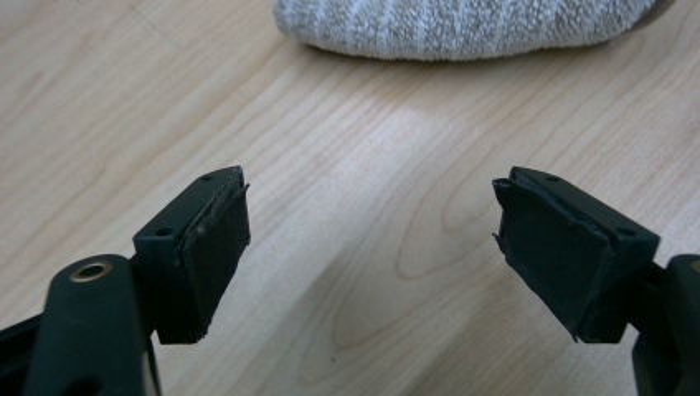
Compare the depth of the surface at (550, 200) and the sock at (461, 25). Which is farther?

The sock at (461, 25).

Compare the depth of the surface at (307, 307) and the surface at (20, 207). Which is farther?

The surface at (20, 207).

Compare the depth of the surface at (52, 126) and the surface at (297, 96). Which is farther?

The surface at (52, 126).

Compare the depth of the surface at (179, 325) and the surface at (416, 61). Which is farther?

The surface at (416, 61).

